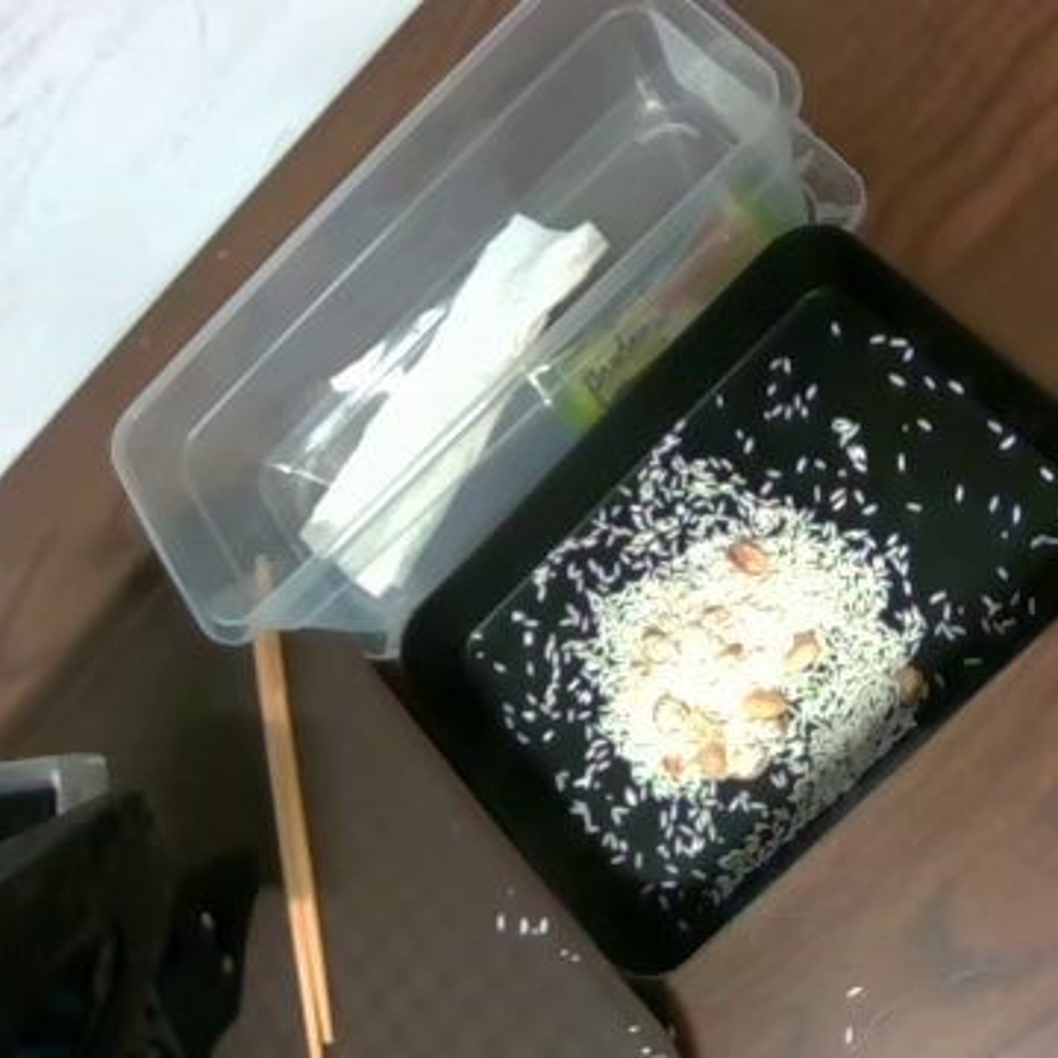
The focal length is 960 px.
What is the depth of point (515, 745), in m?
0.44
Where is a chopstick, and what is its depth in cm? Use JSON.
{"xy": [271, 680], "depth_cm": 48.9}
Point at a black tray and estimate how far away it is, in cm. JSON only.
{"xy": [1003, 445], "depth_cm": 38.8}
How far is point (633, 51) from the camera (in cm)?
45.1
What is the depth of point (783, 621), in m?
0.40
